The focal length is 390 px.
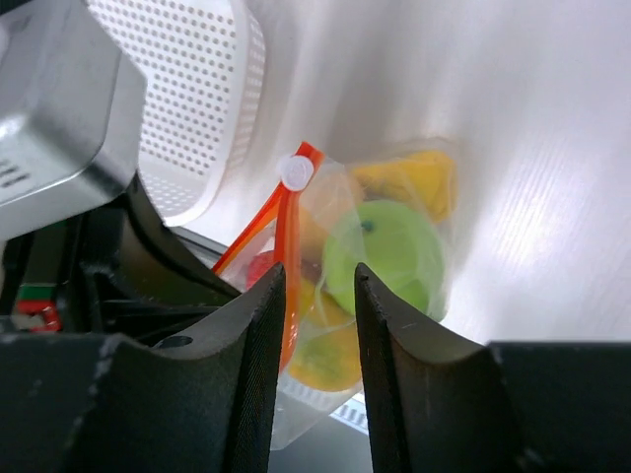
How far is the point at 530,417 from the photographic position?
3.3 cm

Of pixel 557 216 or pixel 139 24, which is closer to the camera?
pixel 557 216

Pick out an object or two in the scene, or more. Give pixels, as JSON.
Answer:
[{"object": "green fruit", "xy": [380, 251]}]

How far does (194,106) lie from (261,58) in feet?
0.335

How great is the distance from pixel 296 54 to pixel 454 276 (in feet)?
0.873

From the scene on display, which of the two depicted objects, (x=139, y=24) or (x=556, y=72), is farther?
(x=139, y=24)

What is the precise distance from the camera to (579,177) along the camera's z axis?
31.8 cm

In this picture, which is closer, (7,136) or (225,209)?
(7,136)

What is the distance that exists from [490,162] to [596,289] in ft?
0.477

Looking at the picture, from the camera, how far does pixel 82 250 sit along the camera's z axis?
0.129m

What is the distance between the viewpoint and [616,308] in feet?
1.092

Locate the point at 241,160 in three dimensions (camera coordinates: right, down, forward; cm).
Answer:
(-8.4, -8.4, 41.2)

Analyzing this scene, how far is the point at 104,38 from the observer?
9.9 cm

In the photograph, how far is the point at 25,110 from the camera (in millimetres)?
75

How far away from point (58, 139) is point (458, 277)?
355 millimetres

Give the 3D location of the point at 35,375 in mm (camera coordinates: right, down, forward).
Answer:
(-26, 13, 35)

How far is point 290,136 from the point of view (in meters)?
0.400

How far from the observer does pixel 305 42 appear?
370 millimetres
